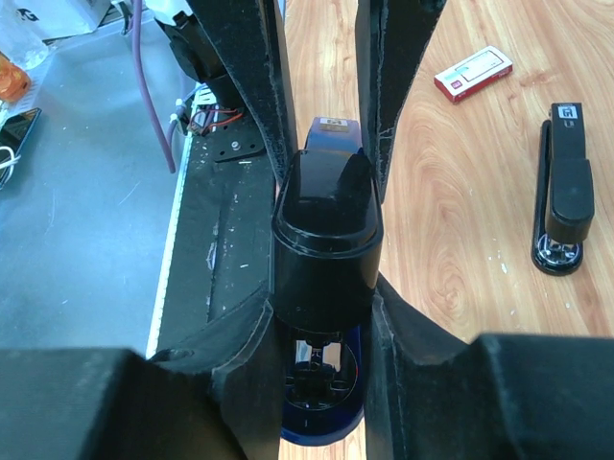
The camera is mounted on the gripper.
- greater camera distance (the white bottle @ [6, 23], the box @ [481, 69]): The white bottle.
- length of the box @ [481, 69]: 7.6 cm.
